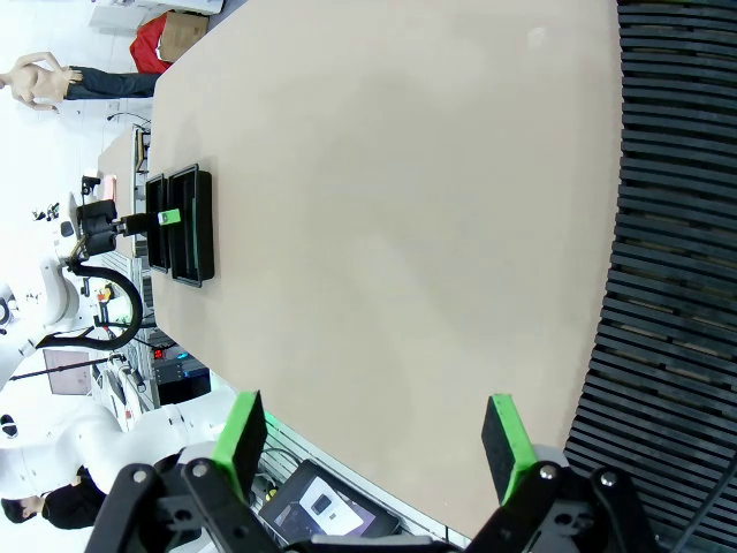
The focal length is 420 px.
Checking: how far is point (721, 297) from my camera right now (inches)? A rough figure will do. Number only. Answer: 6
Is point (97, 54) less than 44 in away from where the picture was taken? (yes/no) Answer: no
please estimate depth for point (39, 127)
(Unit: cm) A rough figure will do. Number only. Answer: 233
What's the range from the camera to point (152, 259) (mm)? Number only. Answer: 786
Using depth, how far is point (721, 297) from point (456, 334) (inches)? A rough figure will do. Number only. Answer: 8
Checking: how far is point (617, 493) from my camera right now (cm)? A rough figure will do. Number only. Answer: 8
